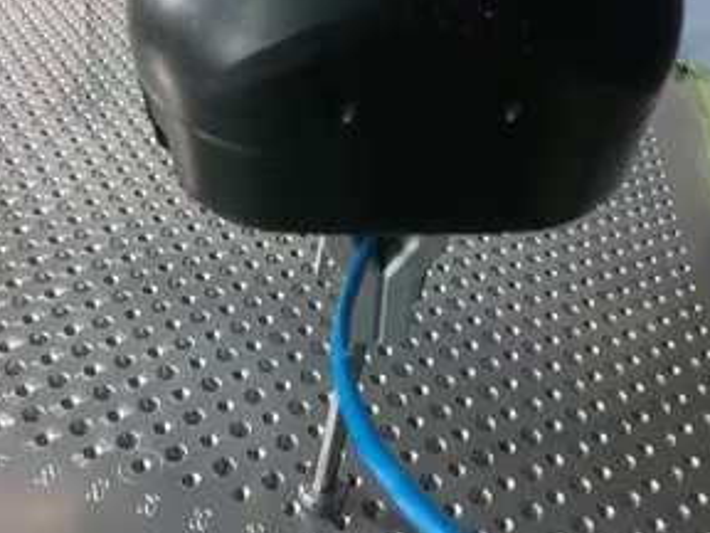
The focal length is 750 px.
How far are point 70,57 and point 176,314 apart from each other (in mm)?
308

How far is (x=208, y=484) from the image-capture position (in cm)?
28.0

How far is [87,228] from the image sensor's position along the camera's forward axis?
0.398 metres

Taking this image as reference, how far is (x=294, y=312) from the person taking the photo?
1.222 ft

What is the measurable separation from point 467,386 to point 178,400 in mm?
131

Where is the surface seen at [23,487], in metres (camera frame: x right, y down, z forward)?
(-0.121, 0.081, 0.266)

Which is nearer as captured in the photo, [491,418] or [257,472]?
[257,472]

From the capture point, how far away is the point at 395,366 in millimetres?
352

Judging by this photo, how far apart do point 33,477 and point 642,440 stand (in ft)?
0.838

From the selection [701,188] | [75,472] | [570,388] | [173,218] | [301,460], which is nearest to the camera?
[75,472]

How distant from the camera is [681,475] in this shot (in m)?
0.325

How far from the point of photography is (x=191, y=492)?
276mm

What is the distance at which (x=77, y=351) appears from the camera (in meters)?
0.328

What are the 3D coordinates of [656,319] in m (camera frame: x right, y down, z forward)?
(0.164, 0.029, 0.416)

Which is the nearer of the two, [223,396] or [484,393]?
[223,396]

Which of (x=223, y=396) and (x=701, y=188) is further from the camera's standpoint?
(x=701, y=188)

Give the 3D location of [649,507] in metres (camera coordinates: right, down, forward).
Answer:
(0.119, 0.098, 0.307)

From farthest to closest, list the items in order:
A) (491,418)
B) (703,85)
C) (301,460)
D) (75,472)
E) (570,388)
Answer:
1. (703,85)
2. (570,388)
3. (491,418)
4. (301,460)
5. (75,472)

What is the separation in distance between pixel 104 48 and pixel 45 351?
347 mm

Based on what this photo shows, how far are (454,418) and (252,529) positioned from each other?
106 mm

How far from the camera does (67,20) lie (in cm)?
62.3

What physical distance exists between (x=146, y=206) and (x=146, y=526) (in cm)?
21.4

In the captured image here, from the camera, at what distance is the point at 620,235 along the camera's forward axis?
0.479 m
